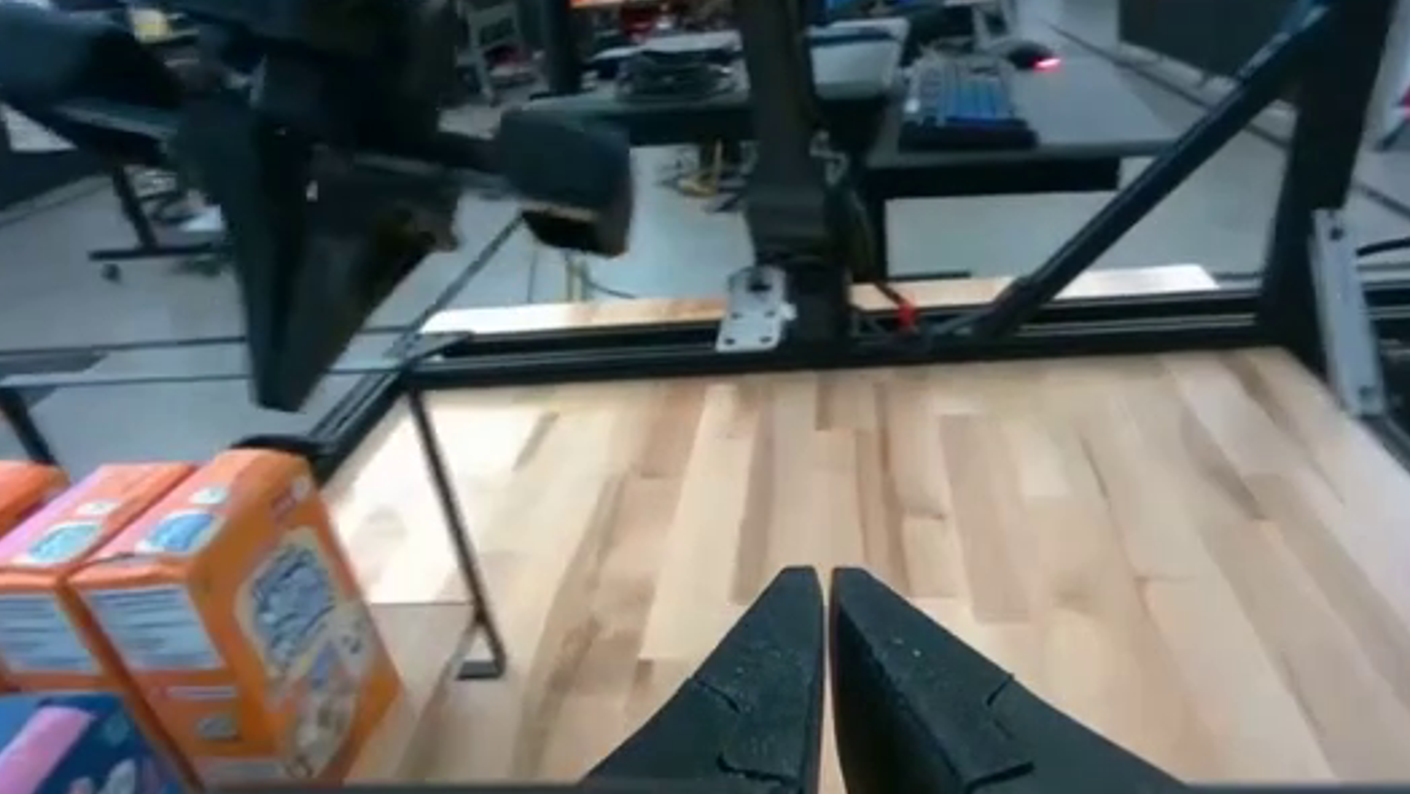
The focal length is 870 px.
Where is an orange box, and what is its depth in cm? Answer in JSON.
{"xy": [219, 590], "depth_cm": 29.0}
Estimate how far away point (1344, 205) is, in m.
0.61
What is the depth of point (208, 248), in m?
3.96
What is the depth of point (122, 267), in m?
4.01
